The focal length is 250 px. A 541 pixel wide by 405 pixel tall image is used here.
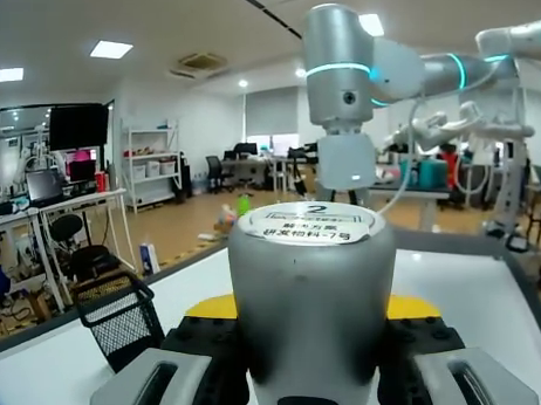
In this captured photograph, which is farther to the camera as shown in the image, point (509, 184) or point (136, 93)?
point (136, 93)

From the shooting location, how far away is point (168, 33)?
2.547m

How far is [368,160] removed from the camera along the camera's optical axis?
327 mm

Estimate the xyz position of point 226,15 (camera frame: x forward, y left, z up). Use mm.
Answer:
(2299, 638, 2162)

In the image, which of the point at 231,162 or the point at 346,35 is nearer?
the point at 346,35

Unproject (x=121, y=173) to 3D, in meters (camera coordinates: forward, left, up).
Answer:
(4.201, 2.953, 0.498)

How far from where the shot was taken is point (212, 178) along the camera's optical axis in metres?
5.573

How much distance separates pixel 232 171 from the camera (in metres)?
5.850

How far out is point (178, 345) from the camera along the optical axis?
6.6 cm

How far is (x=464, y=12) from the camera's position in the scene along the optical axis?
57.63 inches

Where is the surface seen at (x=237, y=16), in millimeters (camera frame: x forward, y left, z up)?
(2341, 513, 2171)

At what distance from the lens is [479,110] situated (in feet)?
3.022

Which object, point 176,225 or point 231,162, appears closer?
point 176,225

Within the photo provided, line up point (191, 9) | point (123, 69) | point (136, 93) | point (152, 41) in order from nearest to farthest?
point (191, 9), point (152, 41), point (123, 69), point (136, 93)

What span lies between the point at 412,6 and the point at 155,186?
504.9 centimetres

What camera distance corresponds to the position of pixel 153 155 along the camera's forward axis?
440.0 cm

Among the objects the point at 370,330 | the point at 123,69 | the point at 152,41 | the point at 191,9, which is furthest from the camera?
the point at 123,69

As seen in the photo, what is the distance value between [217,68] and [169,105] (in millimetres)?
1337

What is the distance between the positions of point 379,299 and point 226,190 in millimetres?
5816

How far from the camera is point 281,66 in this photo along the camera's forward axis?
4073 millimetres

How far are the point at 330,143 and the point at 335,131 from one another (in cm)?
1.8

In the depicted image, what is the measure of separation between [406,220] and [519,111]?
1.979 meters

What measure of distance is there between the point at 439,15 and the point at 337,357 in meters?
3.291
